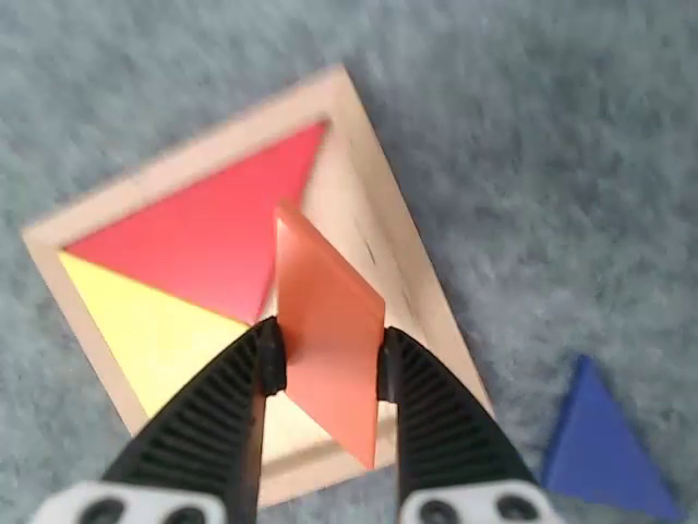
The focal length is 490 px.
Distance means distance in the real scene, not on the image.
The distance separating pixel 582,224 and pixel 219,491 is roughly 5 inches.
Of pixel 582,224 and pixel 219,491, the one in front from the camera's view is pixel 219,491.
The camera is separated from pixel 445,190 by 6 inches.
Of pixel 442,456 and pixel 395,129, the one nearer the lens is pixel 442,456.
